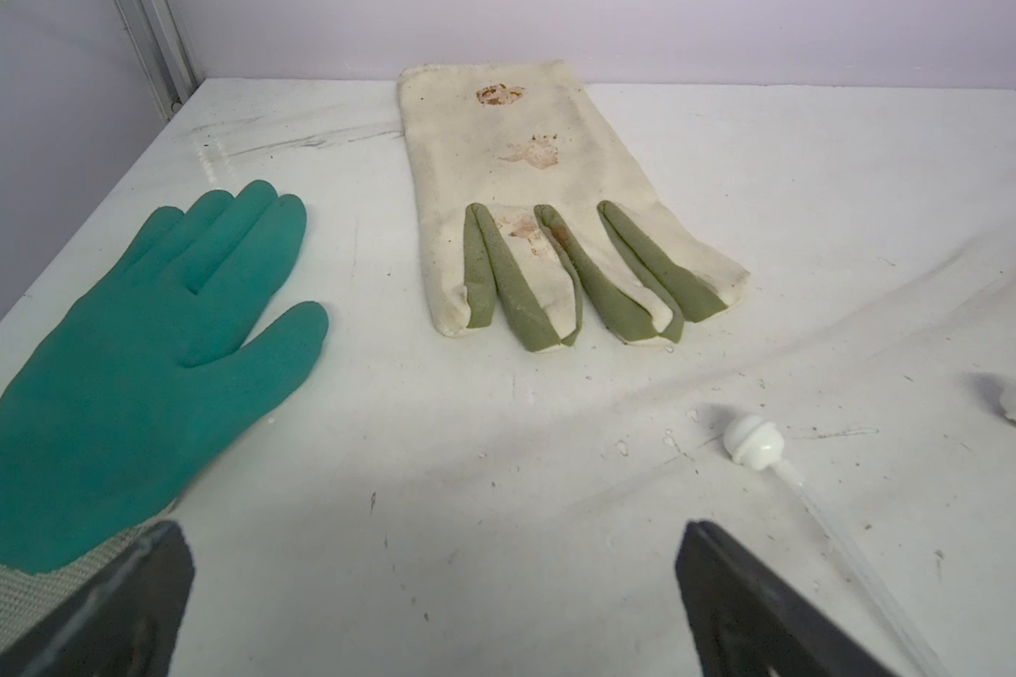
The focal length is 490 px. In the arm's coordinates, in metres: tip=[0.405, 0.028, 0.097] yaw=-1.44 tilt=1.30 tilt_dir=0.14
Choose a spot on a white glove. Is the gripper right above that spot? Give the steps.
White glove: at (548, 220)
Going straight down, the gripper lands at: (455, 658)
Offset right in the picture ≈ 0.054 m
Offset up in the picture ≈ 0.176 m
Picture right, in the arm's axes = (cos(yaw), sin(yaw)) = (cos(-1.44), sin(-1.44)) = (0.130, -0.991)
Picture up, in the arm's axes = (-sin(yaw), cos(yaw)) = (0.991, 0.130)
Move = offset right * picture right + offset up * picture up = 0.054 * (0.130, -0.991) + 0.176 * (0.991, 0.130) = (0.181, -0.031) m
Goal = tip + move = (0.405, 0.028) + (0.181, -0.031) = (0.586, -0.003) m
Length of the move = sqrt(0.181^2 + (-0.031)^2) = 0.184 m
Lined up (within 0.02 m)? 0.184 >= 0.02, so no
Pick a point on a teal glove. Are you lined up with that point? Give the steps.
Teal glove: at (134, 394)
Going straight down, the gripper lands at: (455, 658)
Offset right in the picture ≈ -0.125 m
Offset up in the picture ≈ 0.077 m
Picture right, in the arm's axes = (cos(yaw), sin(yaw)) = (cos(-1.44), sin(-1.44)) = (0.130, -0.991)
Picture up, in the arm's axes = (-sin(yaw), cos(yaw)) = (0.991, 0.130)
Move = offset right * picture right + offset up * picture up = -0.125 * (0.130, -0.991) + 0.077 * (0.991, 0.130) = (0.060, 0.134) m
Goal = tip + move = (0.405, 0.028) + (0.060, 0.134) = (0.465, 0.162) m
Length of the move = sqrt(0.060^2 + 0.134^2) = 0.147 m
Lined up (within 0.02 m)? 0.147 >= 0.02, so no
